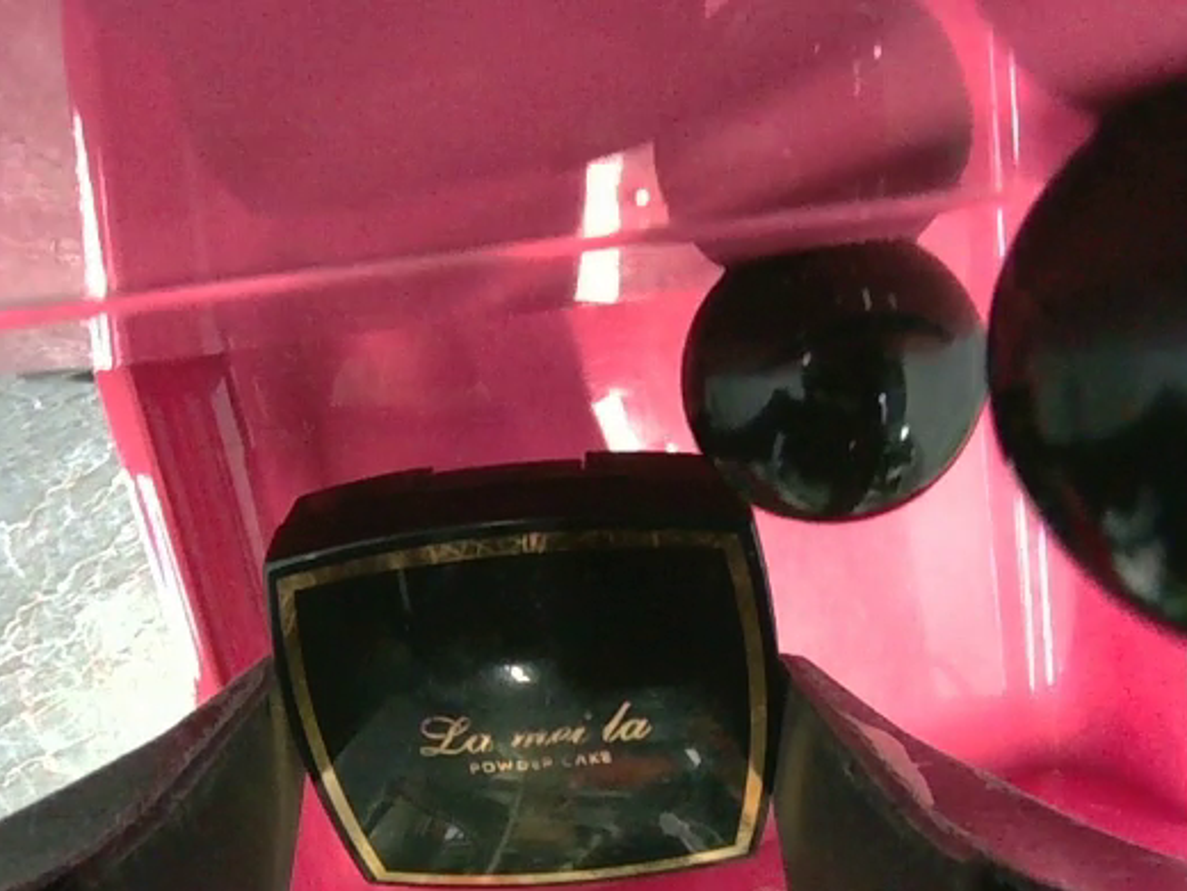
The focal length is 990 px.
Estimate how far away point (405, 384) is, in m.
0.177
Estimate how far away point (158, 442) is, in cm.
14.2
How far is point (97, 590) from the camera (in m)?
0.185
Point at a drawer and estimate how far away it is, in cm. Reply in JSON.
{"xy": [197, 446], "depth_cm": 15.3}
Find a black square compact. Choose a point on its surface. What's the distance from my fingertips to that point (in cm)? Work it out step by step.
Where the fingertips would meet: pixel (538, 675), depth: about 14.9 cm
Black square compact: pixel (523, 697), depth: about 12.9 cm
Forward = object depth - fingertip depth = 12.9 - 14.9 = -2.0 cm
Right of the fingertips: about -0.2 cm
Down from the fingertips: about 0.1 cm
Straight-line distance = sqrt(forward^2 + right^2 + down^2) = sqrt((-2.0)^2 + (-0.2)^2 + 0.1^2) = 2.0 cm
